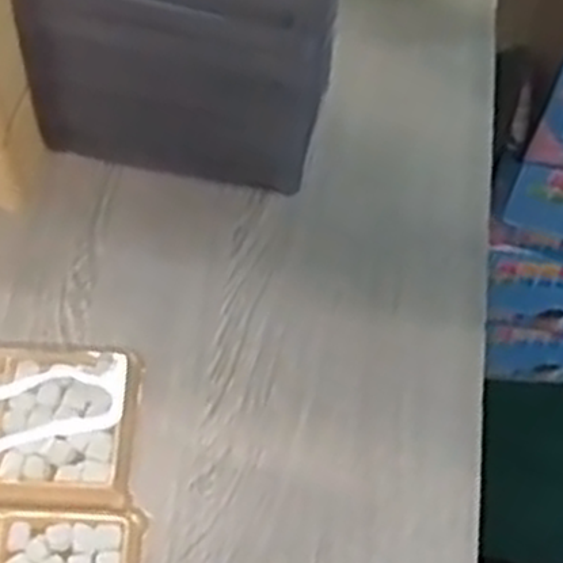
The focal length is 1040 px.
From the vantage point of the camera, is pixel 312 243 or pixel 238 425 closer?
pixel 238 425

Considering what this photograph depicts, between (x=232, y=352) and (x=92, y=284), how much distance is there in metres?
0.082

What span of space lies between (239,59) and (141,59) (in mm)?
48

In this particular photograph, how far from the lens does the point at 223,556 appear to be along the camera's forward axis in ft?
1.491

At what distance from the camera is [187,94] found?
1.666ft

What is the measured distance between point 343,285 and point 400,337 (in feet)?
0.130

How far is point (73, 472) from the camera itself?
46.5cm

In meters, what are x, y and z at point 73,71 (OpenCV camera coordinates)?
(-0.102, -0.103, 0.510)

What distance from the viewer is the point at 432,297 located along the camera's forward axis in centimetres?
52.6

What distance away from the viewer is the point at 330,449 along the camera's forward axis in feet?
1.598

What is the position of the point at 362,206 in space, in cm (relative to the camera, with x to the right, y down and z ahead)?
(4.2, -3.9, 56.3)

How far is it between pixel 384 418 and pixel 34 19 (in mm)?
251

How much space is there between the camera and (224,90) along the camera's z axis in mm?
502

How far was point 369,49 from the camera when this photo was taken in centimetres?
61.8

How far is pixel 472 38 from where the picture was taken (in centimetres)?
61.1

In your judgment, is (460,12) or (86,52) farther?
(460,12)

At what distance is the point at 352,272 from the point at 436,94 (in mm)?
125

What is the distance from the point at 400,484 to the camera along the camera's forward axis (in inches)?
18.92

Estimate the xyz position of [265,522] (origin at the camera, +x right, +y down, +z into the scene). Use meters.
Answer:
(-0.007, 0.109, 0.464)

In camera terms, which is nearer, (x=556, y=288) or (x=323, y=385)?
(x=323, y=385)

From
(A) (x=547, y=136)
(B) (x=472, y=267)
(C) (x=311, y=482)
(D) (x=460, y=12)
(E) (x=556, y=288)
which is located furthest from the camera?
(E) (x=556, y=288)

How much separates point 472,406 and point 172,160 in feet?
0.646

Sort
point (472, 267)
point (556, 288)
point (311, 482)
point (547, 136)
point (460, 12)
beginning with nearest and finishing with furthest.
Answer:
point (311, 482), point (472, 267), point (460, 12), point (547, 136), point (556, 288)
